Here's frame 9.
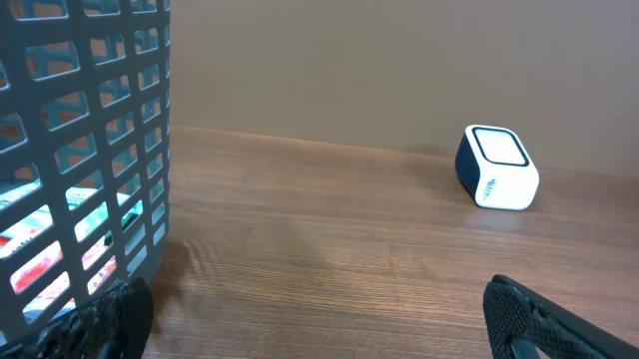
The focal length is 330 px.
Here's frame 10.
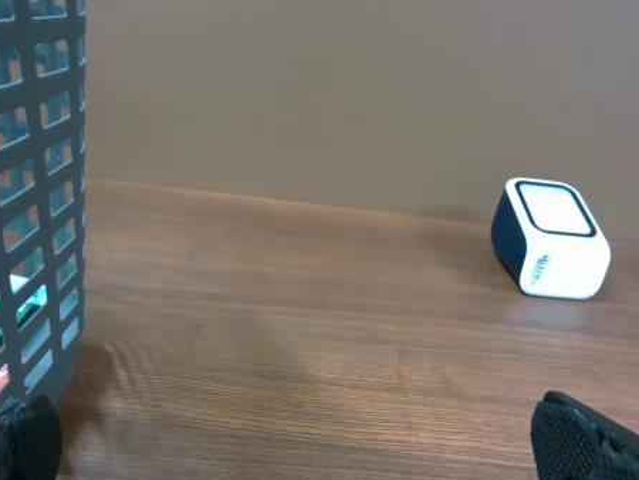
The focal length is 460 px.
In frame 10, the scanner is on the right.
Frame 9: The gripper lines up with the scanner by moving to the right.
